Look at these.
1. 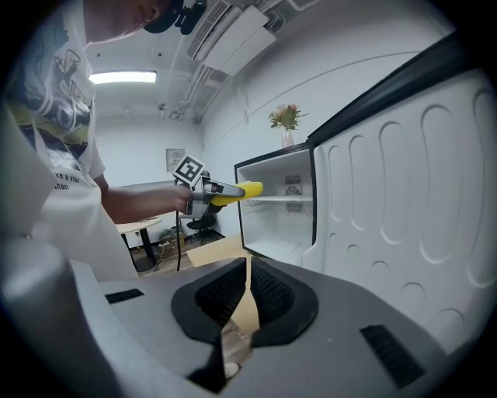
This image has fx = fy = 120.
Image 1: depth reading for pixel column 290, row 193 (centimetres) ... 57.9
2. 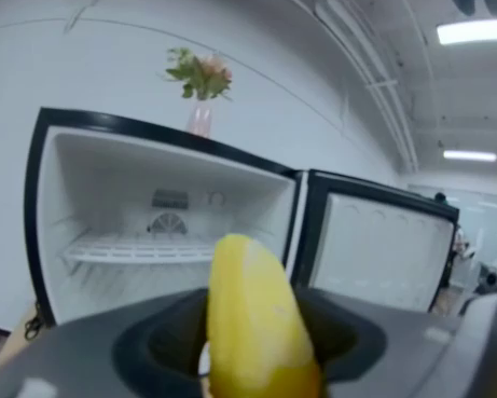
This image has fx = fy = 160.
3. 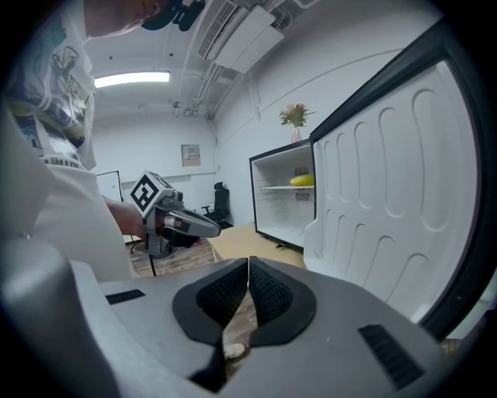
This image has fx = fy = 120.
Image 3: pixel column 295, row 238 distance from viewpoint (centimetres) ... 53.5
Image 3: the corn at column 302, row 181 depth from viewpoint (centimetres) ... 48.7
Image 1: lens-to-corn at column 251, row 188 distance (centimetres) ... 34.2
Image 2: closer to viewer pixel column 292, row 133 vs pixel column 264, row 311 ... pixel column 264, row 311
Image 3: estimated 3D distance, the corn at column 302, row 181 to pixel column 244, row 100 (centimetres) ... 203.1
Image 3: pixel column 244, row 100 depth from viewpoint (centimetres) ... 167.2
